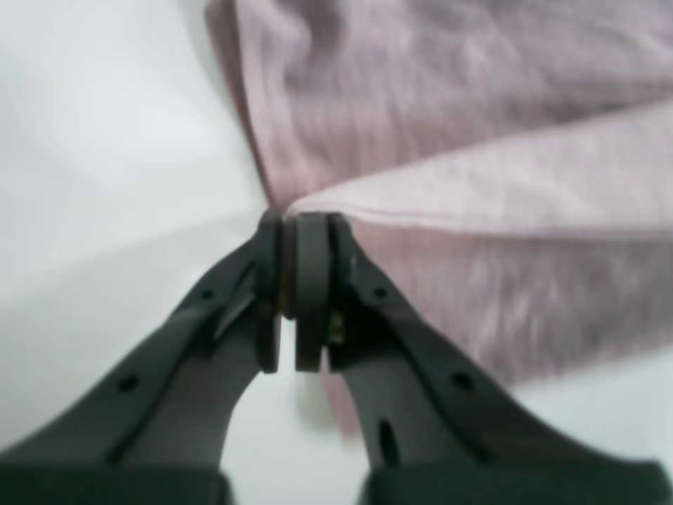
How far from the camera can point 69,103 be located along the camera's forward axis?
7.43 inches

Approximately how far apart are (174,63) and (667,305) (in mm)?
252

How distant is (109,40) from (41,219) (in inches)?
4.07

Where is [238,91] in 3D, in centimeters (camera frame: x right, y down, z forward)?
(-4.8, -7.9, 18.4)

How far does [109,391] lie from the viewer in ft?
0.187

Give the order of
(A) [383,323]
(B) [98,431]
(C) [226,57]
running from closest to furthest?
(B) [98,431], (A) [383,323], (C) [226,57]

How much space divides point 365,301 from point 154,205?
6.28 inches

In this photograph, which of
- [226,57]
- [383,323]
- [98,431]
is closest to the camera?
[98,431]

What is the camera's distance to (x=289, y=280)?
0.322ft

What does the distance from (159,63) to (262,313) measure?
16.3cm

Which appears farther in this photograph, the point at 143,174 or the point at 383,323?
the point at 143,174

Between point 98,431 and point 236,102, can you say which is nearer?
point 98,431

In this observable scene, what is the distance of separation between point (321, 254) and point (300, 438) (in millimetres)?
155

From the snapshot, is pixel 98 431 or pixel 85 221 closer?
pixel 98 431

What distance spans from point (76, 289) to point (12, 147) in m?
0.084

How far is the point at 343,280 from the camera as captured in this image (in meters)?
0.090

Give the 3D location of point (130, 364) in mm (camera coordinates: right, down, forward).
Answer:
(-36, 19, 63)

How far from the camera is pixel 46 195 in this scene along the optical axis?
0.639ft

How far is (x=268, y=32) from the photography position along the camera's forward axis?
0.173 metres

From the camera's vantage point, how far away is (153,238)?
20.1 cm

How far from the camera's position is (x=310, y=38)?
176 millimetres

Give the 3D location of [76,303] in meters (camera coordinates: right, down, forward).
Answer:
(-0.151, 0.030, 0.207)

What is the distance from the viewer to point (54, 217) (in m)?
0.197
